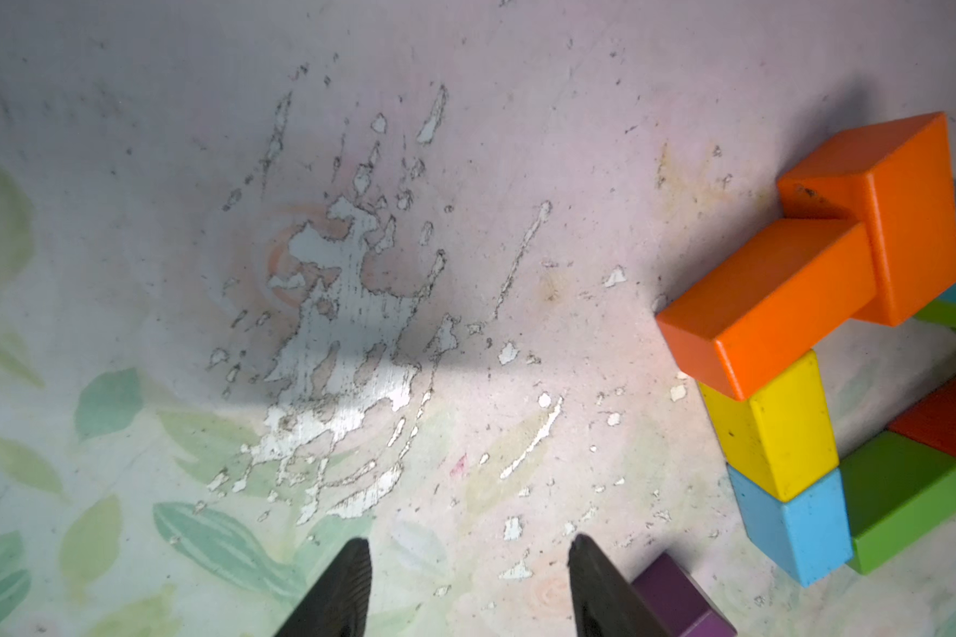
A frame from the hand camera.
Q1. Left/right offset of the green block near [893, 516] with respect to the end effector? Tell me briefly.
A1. About 19.7 cm right.

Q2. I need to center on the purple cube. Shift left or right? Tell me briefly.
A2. I'd say right.

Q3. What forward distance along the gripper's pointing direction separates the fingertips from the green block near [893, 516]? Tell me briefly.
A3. 5.1 cm ahead.

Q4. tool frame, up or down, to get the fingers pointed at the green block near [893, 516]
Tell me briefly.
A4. You'd move down.

